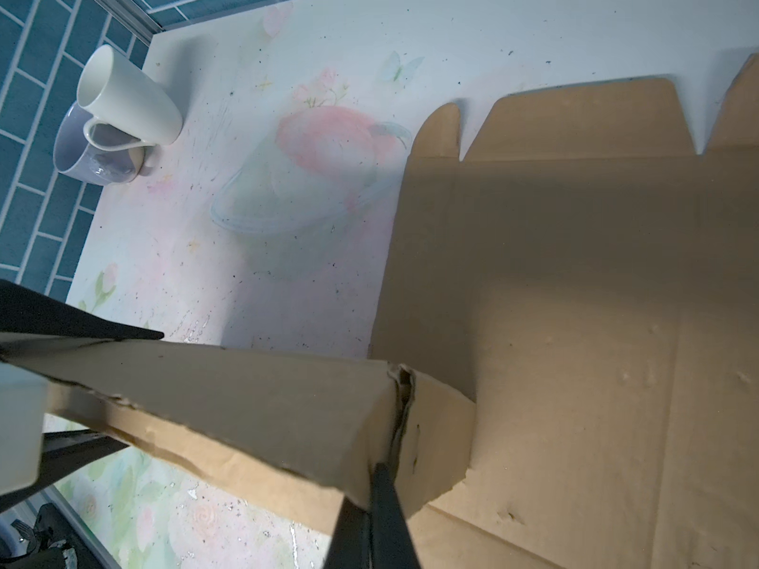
[request] Estimate how far the cardboard located at 597,289 sits to the left or right of the gripper tips. [m] Roughly is fine.
[reply] right: 0.17
[request] Along the gripper's forward direction, how far do the fingertips have left to the cardboard located at 597,289, in m? Roughly is fine. Leave out the unit.
[reply] 0.14
